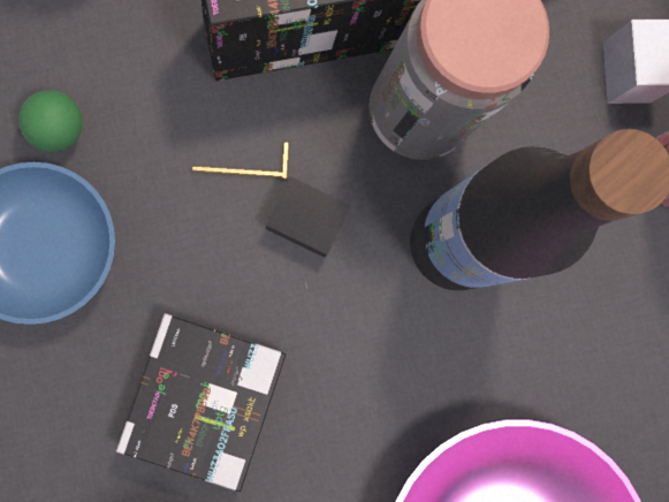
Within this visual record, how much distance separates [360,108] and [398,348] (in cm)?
15.2

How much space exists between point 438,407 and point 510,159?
0.19 meters

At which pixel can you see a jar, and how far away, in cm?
(458, 63), 38.0 cm

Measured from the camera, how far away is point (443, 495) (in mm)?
497

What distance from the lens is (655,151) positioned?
29.3 centimetres

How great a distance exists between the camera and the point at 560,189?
317 mm

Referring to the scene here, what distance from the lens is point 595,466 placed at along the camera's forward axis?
48.7 centimetres

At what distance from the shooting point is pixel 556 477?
1.646 ft

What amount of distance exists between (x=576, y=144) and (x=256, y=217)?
210mm

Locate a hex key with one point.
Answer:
(250,172)

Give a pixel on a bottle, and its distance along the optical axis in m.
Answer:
(537,210), 0.341 m

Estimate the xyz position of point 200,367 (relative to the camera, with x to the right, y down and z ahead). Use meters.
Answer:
(-0.076, 0.067, 0.469)

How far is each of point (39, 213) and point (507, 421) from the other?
0.985 ft

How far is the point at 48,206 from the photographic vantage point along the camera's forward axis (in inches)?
19.27

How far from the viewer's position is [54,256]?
19.17 inches

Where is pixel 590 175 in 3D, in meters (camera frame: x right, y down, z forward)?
(0.088, -0.026, 0.290)

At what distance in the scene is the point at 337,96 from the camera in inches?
20.50

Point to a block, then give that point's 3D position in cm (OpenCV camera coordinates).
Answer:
[308, 217], at (-1.6, -2.0, 49.2)
